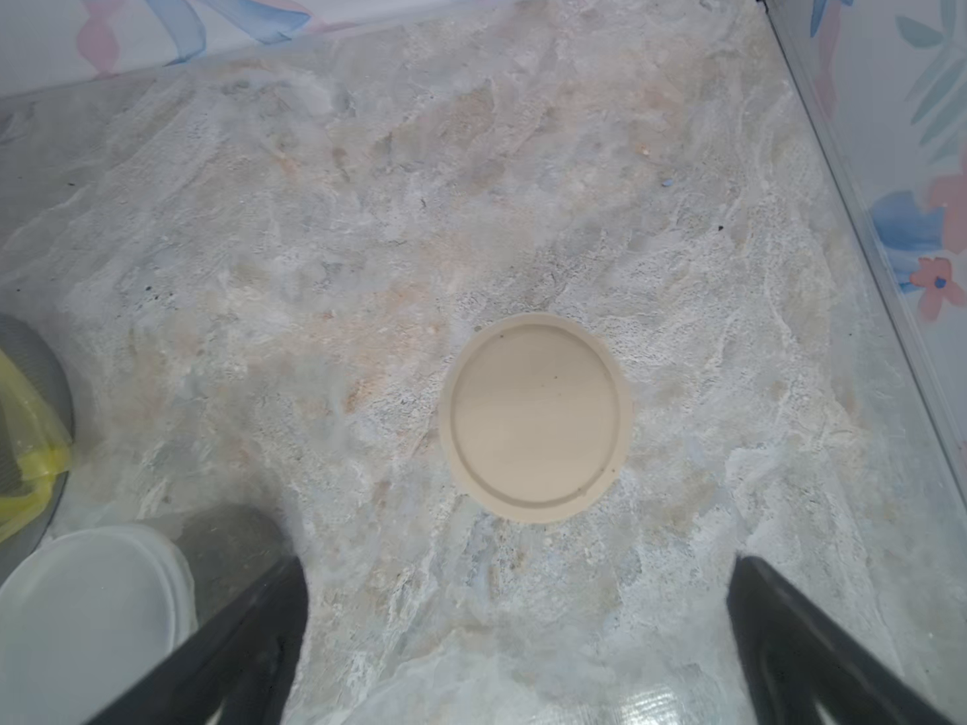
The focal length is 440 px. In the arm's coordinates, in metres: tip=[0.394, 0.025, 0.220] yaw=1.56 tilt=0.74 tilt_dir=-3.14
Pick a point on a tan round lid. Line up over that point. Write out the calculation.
Tan round lid: at (536, 396)
Going straight down, the gripper lands at: (532, 529)
Gap right in the image ≈ 0.001 m
Gap up in the image ≈ 0.049 m
Image right, in the arm's axes = (cos(yaw), sin(yaw)) = (cos(1.56), sin(1.56)) = (0.011, 1.000)
Image up, in the arm's axes = (-sin(yaw), cos(yaw)) = (-1.000, 0.011)
Move = gap right * image right + gap up * image up = 0.001 * (0.011, 1.000) + 0.049 * (-1.000, 0.011) = (-0.049, 0.002) m
New position = tip + move = (0.394, 0.025) + (-0.049, 0.002) = (0.345, 0.027) m
Length of the move = sqrt((-0.049)^2 + 0.002^2) = 0.049 m
Lined up before the move (within 0.02 m)? 0.049 >= 0.02, so no
